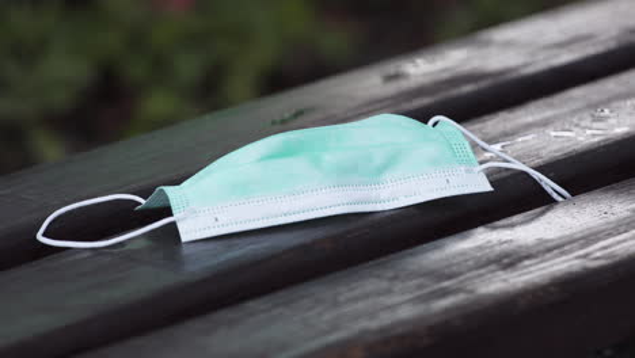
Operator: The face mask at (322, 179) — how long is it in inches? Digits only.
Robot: 11.2
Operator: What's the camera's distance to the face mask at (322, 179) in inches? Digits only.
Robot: 38.0
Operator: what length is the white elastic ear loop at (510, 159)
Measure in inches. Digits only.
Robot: 3.4
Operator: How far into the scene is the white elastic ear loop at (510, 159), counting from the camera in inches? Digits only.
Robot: 39.2
